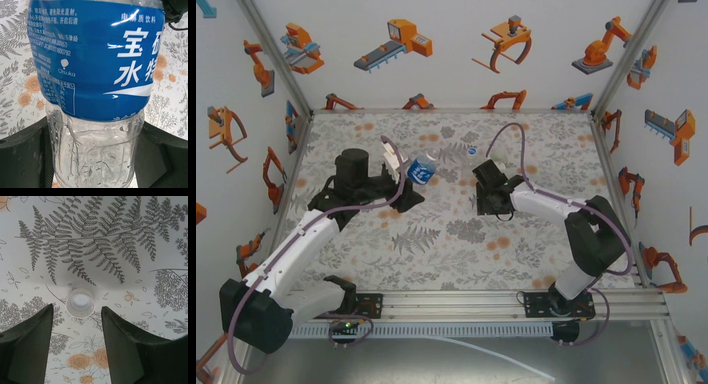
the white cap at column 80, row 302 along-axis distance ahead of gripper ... 2.0 centimeters
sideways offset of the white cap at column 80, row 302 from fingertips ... 0.3 centimeters right
